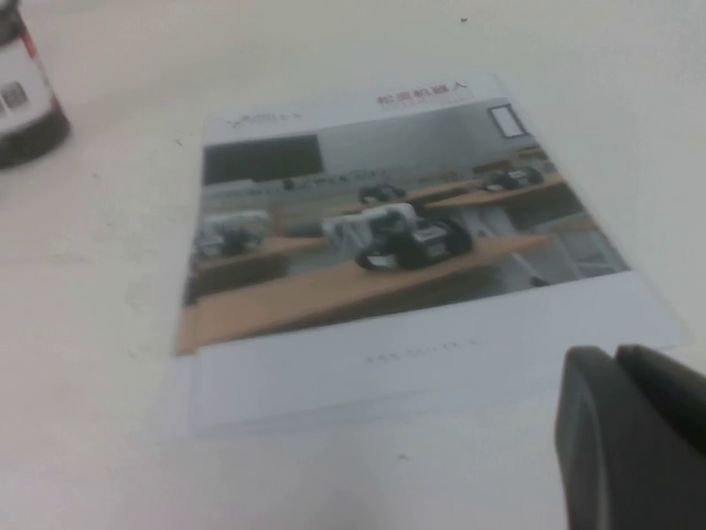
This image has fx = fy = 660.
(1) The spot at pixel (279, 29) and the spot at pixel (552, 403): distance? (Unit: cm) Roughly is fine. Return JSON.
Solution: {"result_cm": 48}
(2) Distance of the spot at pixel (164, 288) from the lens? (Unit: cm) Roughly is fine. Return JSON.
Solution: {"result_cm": 37}
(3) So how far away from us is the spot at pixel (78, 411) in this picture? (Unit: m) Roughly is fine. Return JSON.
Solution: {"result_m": 0.31}
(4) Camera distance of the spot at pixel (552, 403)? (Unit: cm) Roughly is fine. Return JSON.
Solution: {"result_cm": 27}
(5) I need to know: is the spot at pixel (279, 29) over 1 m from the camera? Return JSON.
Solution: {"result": false}
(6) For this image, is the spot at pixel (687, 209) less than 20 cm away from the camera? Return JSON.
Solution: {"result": false}
